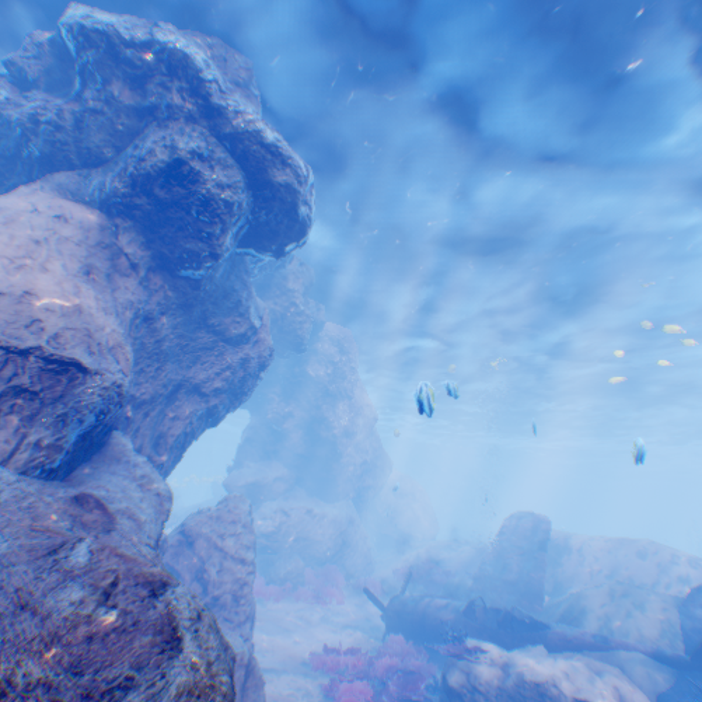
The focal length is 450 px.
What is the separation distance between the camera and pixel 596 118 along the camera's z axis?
10.6 metres

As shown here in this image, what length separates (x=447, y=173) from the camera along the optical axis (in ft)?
42.0

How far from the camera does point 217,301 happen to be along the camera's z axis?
10533mm

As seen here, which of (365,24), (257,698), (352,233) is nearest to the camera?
(257,698)

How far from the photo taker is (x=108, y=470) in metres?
6.70

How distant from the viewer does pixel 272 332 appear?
1829 cm

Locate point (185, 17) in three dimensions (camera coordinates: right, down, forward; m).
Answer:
(-3.40, -6.89, 9.49)

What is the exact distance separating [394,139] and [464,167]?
2.18m

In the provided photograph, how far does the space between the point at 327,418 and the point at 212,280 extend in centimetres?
1431

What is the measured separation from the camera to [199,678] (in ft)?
9.01

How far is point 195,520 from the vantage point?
11.6 metres

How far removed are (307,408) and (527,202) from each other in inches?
577

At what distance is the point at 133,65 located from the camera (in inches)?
315

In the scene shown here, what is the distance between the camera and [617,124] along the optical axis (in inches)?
419

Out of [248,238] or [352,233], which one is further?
[352,233]

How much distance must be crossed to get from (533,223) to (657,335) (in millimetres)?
12021

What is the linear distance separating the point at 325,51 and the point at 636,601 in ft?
49.6

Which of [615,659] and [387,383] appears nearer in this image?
[615,659]

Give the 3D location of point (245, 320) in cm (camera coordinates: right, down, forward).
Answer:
(-261, -77, 1133)

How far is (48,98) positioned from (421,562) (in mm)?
23619

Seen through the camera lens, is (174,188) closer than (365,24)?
Yes

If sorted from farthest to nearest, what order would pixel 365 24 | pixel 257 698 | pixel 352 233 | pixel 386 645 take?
pixel 352 233 → pixel 386 645 → pixel 365 24 → pixel 257 698

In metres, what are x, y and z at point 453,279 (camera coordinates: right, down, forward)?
(4.27, -2.95, 18.51)
